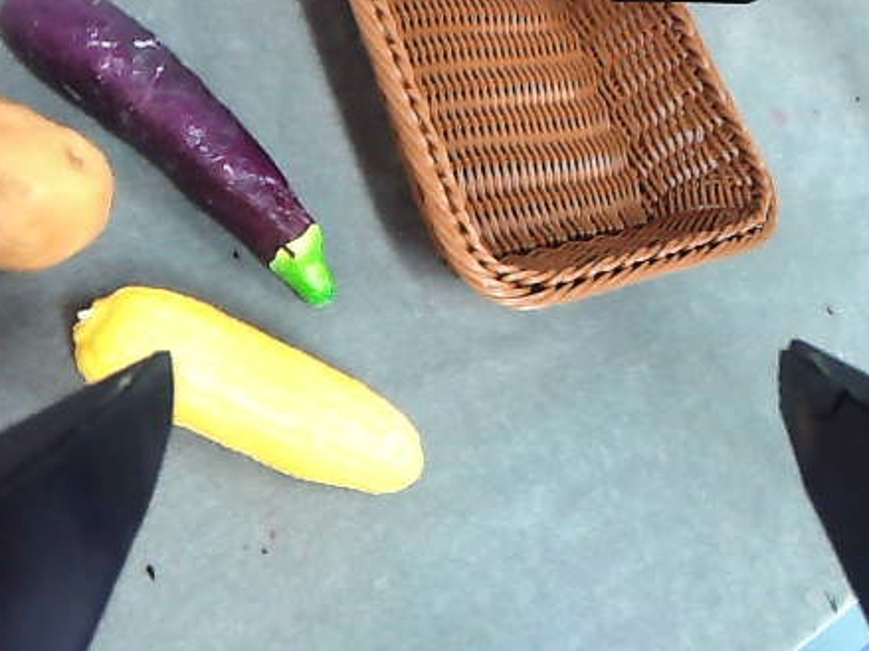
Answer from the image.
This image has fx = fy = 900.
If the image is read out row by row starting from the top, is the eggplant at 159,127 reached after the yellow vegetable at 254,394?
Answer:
no
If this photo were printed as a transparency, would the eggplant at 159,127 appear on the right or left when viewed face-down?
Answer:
right
